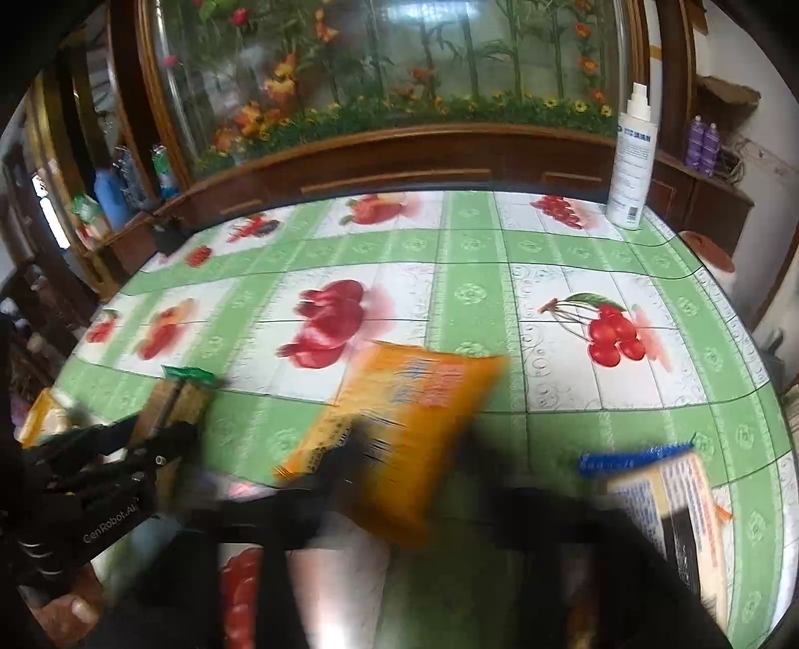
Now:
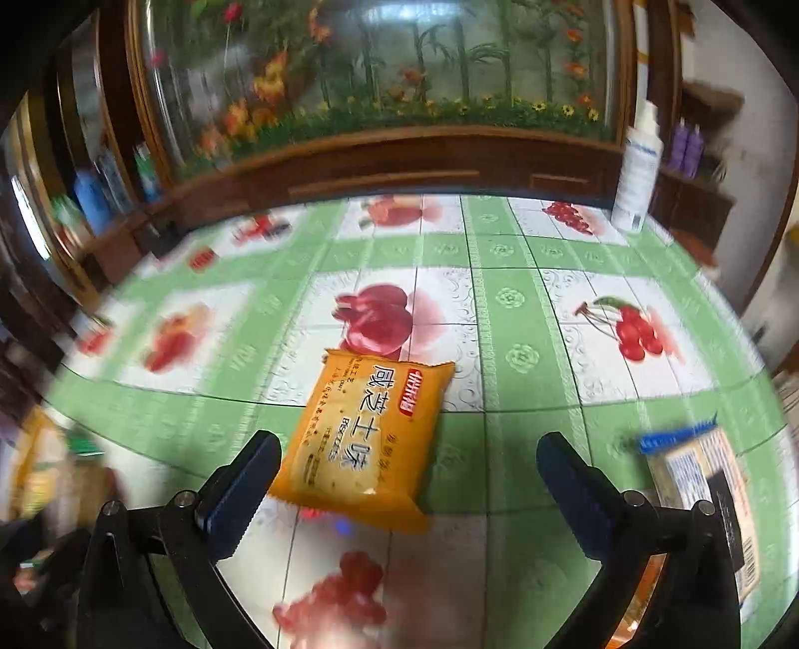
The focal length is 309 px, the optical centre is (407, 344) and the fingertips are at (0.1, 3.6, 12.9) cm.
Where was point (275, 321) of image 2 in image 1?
[243, 315]
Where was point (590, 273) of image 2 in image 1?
[569, 268]
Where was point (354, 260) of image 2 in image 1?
[324, 257]
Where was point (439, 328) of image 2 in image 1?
[388, 324]
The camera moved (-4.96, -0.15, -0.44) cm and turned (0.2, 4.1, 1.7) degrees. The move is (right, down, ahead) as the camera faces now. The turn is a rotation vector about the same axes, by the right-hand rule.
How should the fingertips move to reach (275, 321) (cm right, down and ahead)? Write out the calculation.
Same point in image 1: (243, 315)
Lens distortion: too large to triangulate
Depth by eye: about 23.1 cm
Right of the camera: about -10.6 cm
Down from the camera: about -1.8 cm
From the fingertips = (right, down, depth) - fingertips = (-10.6, -1.8, 23.1) - (0.1, 3.6, 12.9) = (-10.7, -5.4, 10.2) cm
Between the fingers? no
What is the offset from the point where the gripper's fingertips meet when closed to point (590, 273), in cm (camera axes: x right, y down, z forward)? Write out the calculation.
Same point in image 1: (569, 268)
Lens distortion: too large to triangulate
Depth by eye: about 23.9 cm
Right of the camera: about 16.6 cm
Down from the camera: about -6.4 cm
From the fingertips = (right, down, depth) - fingertips = (16.6, -6.4, 23.9) - (0.1, 3.6, 12.9) = (16.5, -10.0, 11.0) cm
Between the fingers? no
